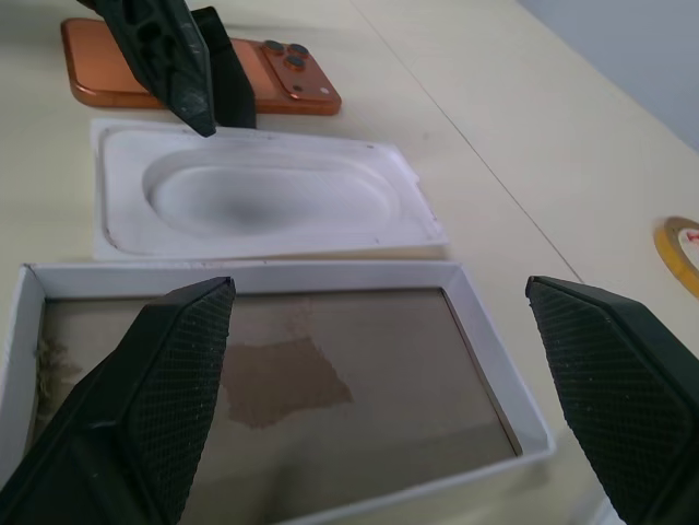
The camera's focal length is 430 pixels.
What's the distance to the point at (115, 352) from the camera position in inches? Answer: 2.5
At which pixel can you see any tray, and how far away, in inches? Answer: (482, 318), 8.0 inches
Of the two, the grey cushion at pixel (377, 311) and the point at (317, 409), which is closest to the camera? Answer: Grey cushion not visible
The point at (668, 371) and the point at (293, 60): distance in inches? Answer: 11.6
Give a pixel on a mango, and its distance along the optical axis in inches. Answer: Not visible
